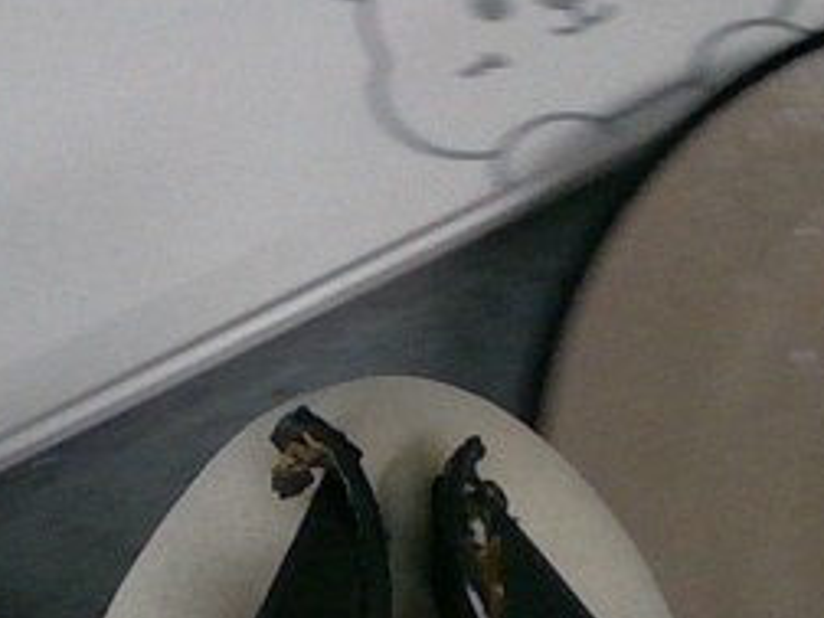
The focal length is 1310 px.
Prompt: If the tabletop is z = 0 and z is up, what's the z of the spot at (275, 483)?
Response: 157 millimeters

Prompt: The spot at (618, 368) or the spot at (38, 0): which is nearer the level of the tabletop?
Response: the spot at (38, 0)

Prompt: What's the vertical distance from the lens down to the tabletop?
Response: 252 millimeters

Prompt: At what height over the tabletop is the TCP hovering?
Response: 154 millimeters

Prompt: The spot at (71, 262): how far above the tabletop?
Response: 0 millimeters

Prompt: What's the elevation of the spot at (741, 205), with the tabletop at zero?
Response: 42 millimeters

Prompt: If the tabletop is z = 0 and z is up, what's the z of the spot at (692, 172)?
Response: 48 millimeters

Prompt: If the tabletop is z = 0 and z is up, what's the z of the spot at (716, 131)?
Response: 49 millimeters

